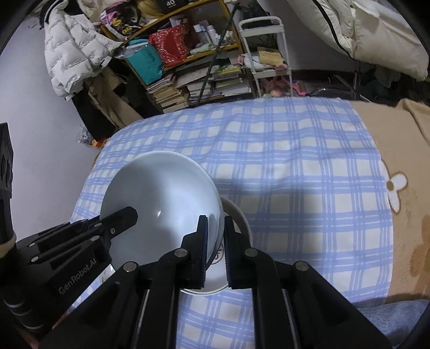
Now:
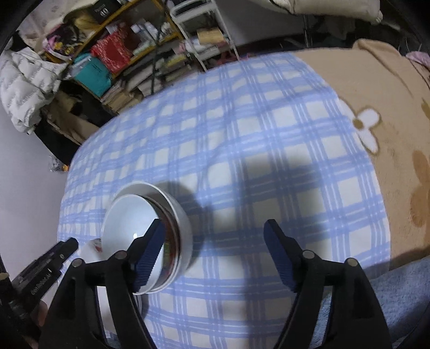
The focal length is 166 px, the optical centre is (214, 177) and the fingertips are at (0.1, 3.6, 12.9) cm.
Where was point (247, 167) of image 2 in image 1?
[304, 203]
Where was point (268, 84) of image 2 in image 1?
[329, 132]
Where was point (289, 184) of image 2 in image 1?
[333, 224]
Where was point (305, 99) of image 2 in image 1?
[357, 155]
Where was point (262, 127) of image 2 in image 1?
[322, 172]
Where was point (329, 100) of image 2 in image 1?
[374, 161]
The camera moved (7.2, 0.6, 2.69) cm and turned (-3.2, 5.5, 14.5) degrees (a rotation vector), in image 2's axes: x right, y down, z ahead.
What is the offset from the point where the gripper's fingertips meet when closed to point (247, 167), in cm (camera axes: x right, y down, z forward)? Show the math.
Same point in image 1: (304, 203)
Lens distortion: too large to triangulate
Depth by eye: about 19.7 cm
Right of the camera = (x - centre x) * depth / focal length = (247 - 214) * 19.7 / 166 = 3.9 cm
Down from the camera = (y - centre y) * depth / focal length = (167 - 177) * 19.7 / 166 = -1.2 cm
Offset = (right, down, depth) - fingertips = (3.9, -1.2, 19.7) - (0.1, 3.6, 12.9) = (3.8, -4.8, 6.8) cm
Between the fingers? no
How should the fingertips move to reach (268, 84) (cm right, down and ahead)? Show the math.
Same point in image 1: (329, 132)
Lens distortion: too large to triangulate
Depth by eye: about 23.1 cm
Right of the camera: about 8.9 cm
Down from the camera: about -15.3 cm
Offset = (right, down, depth) - fingertips = (8.9, -15.3, 23.1) - (0.1, 3.6, 12.9) = (8.8, -18.9, 10.2) cm
Between the fingers? no
